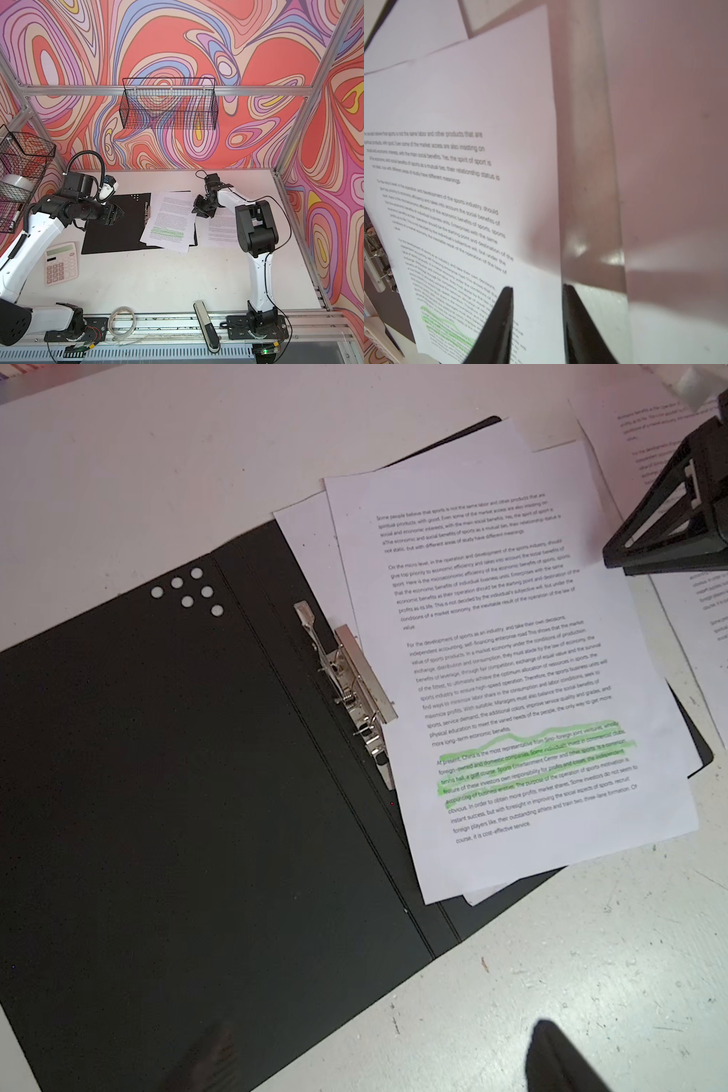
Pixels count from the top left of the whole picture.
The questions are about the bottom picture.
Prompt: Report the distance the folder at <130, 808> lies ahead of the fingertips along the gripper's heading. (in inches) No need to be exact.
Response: The folder at <130, 808> is 8 in ahead.

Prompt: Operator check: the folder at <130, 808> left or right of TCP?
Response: The answer is left.

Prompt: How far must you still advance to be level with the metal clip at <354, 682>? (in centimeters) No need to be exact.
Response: That'd be 27 cm.

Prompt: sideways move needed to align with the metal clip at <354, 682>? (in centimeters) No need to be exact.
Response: I'd say 1 cm to the left.

